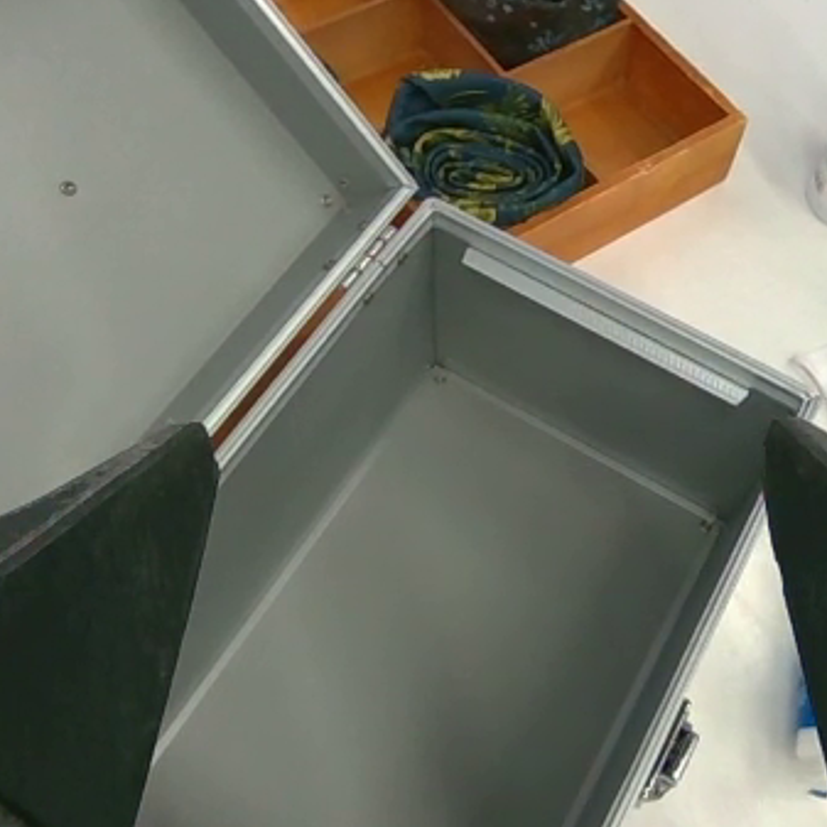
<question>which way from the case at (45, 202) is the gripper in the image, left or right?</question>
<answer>right</answer>
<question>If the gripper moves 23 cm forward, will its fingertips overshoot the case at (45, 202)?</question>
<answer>yes</answer>
